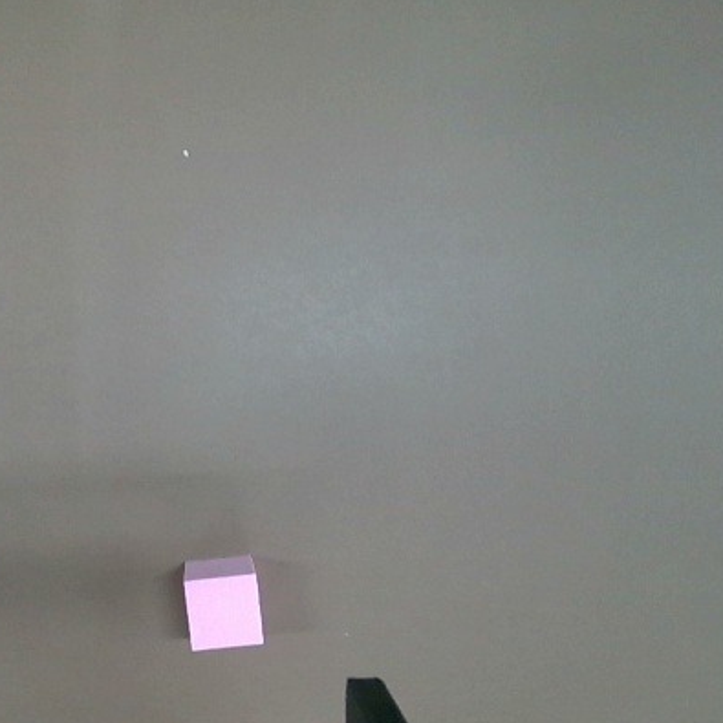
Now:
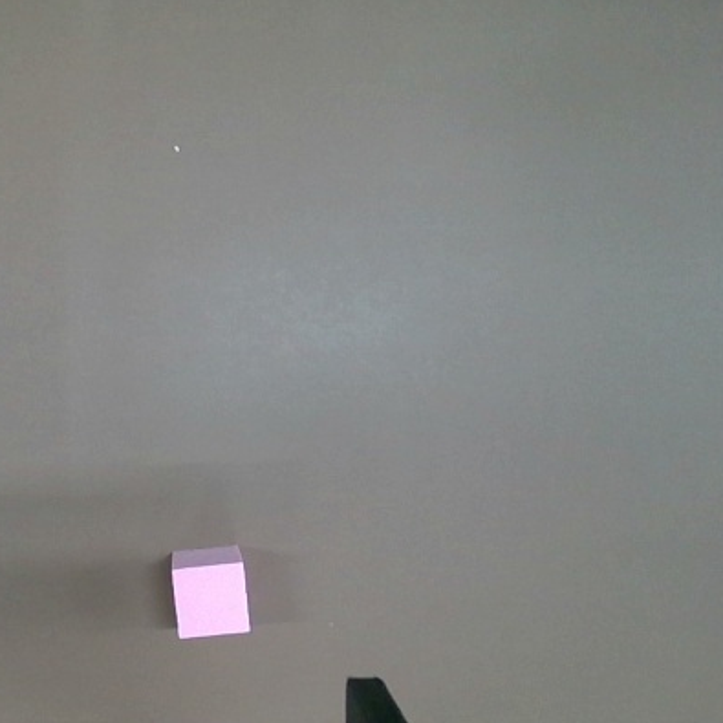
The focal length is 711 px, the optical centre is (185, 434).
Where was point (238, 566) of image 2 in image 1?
[251, 577]
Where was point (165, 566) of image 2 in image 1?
[177, 577]
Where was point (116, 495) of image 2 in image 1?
[127, 505]
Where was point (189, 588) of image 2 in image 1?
[202, 599]
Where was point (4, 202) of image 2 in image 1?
[12, 210]
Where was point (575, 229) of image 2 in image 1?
[596, 230]
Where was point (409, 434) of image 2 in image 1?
[424, 442]
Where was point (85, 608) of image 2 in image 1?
[97, 618]
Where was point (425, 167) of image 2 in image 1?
[440, 168]
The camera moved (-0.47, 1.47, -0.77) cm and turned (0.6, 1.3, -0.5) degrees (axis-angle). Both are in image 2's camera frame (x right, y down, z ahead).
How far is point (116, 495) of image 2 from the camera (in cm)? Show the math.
Match in image 1: (127, 505)
Lens distortion: small
Without the rotation = (127, 505) rotated by (-0.6, -1.3, 0.5) degrees = (110, 512)
Parallax in y = 512 - 495 = 17 px
Pixels from centre = 512 - 434 = 78 px
Depth = (focal length · move down - pixels from centre · move ahead) / parallax = (711 · 1.47 - 78 · (-0.77)) / 17 = (1045.17 - (-60.06)) / 17 = 1105.23 / 17 = 65.0 cm
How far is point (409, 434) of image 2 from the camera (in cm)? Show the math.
Match in image 1: (424, 442)
Lens distortion: small
Without the rotation = (424, 442) rotated by (-0.6, -1.3, 0.5) degrees = (406, 451)
Parallax in y = 451 - 434 = 17 px
Pixels from centre = 451 - 434 = 17 px
Depth = (focal length · move down - pixels from centre · move ahead) / parallax = (711 · 1.47 - 17 · (-0.77)) / 17 = (1045.17 - (-13.09)) / 17 = 1058.26 / 17 = 62.3 cm
